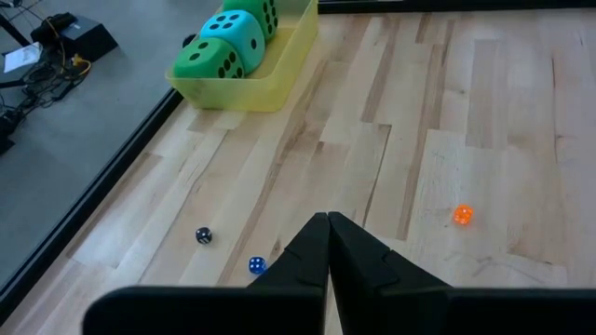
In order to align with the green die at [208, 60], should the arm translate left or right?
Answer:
left
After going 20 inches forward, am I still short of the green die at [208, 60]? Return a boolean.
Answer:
false
